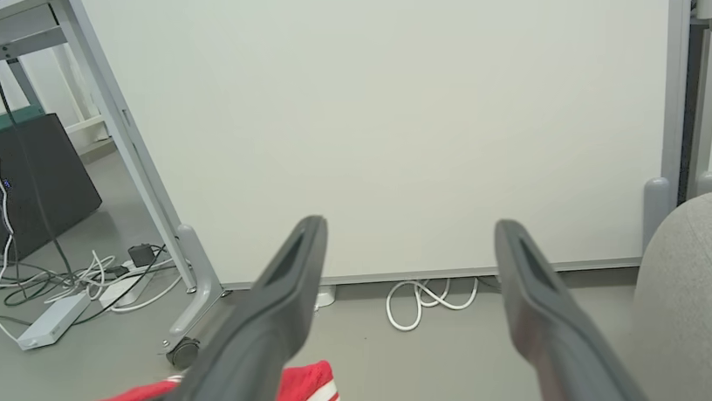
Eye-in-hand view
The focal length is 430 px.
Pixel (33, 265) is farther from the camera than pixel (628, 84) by 1.104 m.
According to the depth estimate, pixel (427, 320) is 0.870 m from the camera.
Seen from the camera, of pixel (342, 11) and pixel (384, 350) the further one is pixel (384, 350).
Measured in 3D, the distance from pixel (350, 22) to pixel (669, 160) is 0.584 m.
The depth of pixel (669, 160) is 0.653 m.
